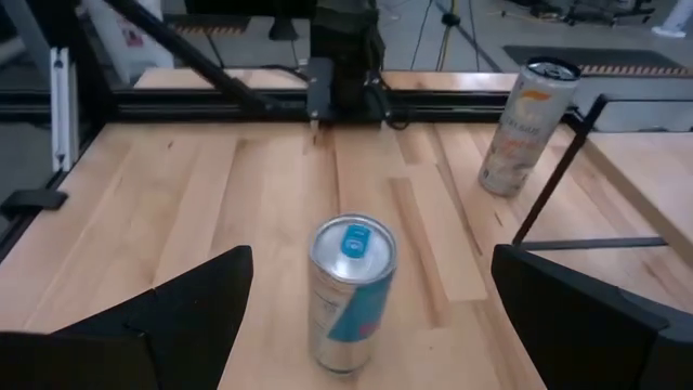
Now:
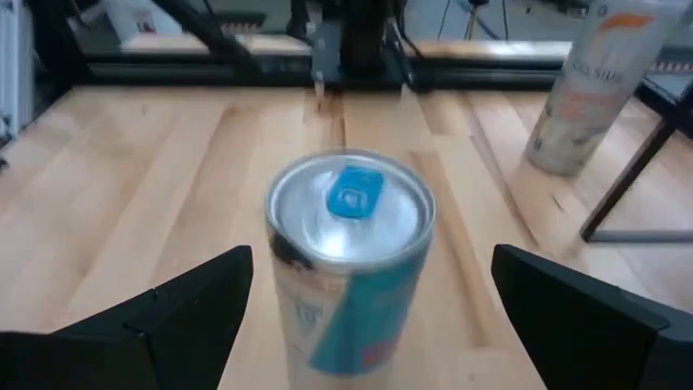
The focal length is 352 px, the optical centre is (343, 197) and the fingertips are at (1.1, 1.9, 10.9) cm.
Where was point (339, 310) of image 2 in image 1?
[349, 304]
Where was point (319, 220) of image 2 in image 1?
[337, 257]
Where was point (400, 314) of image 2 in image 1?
[381, 307]
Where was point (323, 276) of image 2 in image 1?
[339, 286]
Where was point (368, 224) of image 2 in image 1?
[363, 260]
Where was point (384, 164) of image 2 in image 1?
[372, 222]
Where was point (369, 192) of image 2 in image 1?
[363, 241]
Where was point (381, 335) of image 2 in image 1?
[369, 317]
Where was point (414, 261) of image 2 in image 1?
[388, 277]
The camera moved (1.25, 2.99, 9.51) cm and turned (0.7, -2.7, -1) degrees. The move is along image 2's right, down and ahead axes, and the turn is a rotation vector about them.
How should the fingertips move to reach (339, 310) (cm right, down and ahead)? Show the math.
In image 1: (349, 304)
Lens distortion: small
Corrected for the turn = (349, 304) rotated by (-0.7, 2.7, 1) degrees = (364, 309)
Shift in x = 364 - 339 = 25 px
Pixels from centre = 364 - 343 = 21 px
Depth = (focal length * move right - pixels from centre * move ahead) / shift = (352 * 1.25 - 21 * 9.51) / 25 = (440 - 199.71) / 25 = 240.29 / 25 = 9.6 cm
Right of the camera = (x - centre x) * depth / focal length = (339 - 343) * 9.6 / 352 = -0.1 cm
Down from the camera = (y - centre y) * depth / focal length = (310 - 197) * 9.6 / 352 = 3.1 cm
From the fingertips = (right, down, depth) - fingertips = (-0.1, 3.1, 9.6) - (1.1, 1.9, 10.9) = (-1.2, 1.2, -1.3) cm
Between the fingers? yes
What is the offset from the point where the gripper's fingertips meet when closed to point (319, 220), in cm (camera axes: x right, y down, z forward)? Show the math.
In image 1: (337, 257)
Lens distortion: small
Corrected for the turn = (337, 257) rotated by (-0.7, 2.7, 1) degrees = (353, 261)
Shift in y = 261 - 220 = 41 px
Pixels from centre = 261 - 197 = 64 px
Depth = (focal length * move down - pixels from centre * move ahead) / shift = (352 * 2.99 - 64 * 9.51) / 41 = (1052.48 - 608.64) / 41 = 443.84 / 41 = 10.8 cm
Right of the camera = (x - centre x) * depth / focal length = (319 - 343) * 10.8 / 352 = -0.7 cm
Down from the camera = (y - centre y) * depth / focal length = (220 - 197) * 10.8 / 352 = 0.7 cm
From the fingertips = (right, down, depth) - fingertips = (-0.7, 0.7, 10.8) - (1.1, 1.9, 10.9) = (-1.8, -1.2, -0.1) cm
Between the fingers? maybe
